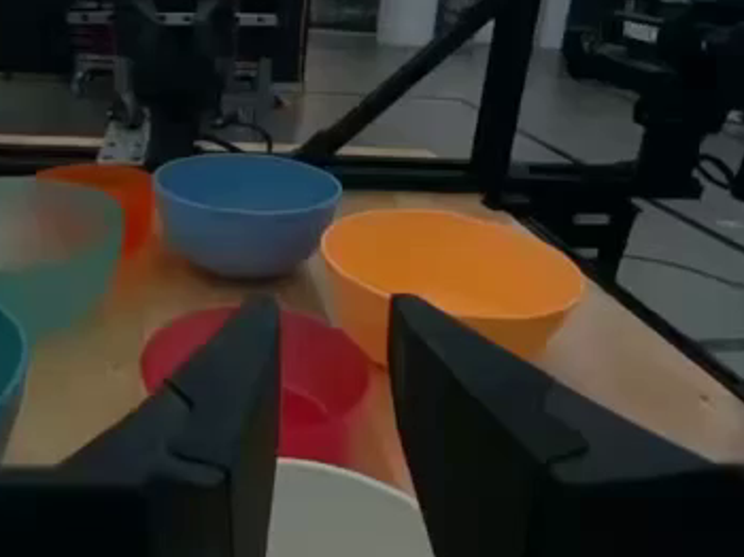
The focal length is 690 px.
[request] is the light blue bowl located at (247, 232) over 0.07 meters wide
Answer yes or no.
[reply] yes
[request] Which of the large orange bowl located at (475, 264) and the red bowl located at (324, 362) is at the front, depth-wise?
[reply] Of the large orange bowl located at (475, 264) and the red bowl located at (324, 362), the lower depth value goes to the red bowl.
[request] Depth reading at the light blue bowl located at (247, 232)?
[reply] From the lens, the light blue bowl located at (247, 232) is about 0.496 meters away.
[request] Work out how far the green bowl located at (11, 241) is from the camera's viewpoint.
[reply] The green bowl located at (11, 241) has a depth from the camera of 0.500 meters.
